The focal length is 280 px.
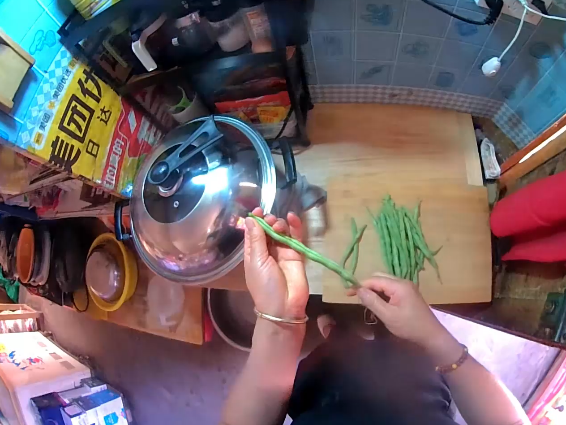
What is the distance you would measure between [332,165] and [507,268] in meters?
0.58

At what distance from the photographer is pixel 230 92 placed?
576 millimetres

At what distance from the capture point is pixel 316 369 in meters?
0.43

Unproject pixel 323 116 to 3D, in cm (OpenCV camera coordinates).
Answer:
(11.2, -28.7, 78.2)

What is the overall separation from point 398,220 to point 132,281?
1027mm

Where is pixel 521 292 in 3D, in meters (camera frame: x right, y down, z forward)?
(0.548, 0.183, 0.443)

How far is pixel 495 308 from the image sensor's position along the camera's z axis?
520mm

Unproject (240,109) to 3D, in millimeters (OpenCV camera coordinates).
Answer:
(-111, -247, 638)

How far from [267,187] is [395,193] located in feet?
1.11

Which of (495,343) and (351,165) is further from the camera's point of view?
(495,343)

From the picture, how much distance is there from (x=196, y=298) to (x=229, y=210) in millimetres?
566

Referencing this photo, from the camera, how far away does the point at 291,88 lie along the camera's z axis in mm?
520

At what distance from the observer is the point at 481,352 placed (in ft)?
3.49

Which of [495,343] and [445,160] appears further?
[495,343]

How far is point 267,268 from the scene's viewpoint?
291 millimetres

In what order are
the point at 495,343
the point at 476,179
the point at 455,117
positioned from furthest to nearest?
the point at 495,343 > the point at 455,117 > the point at 476,179

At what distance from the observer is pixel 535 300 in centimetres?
37.9

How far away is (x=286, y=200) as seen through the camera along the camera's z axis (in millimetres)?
697

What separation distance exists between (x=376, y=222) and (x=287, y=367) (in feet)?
1.44

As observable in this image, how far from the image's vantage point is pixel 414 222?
0.60 m

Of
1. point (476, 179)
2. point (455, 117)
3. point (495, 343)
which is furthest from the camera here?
point (495, 343)

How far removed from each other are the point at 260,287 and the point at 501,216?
0.59m

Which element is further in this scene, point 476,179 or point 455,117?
point 455,117
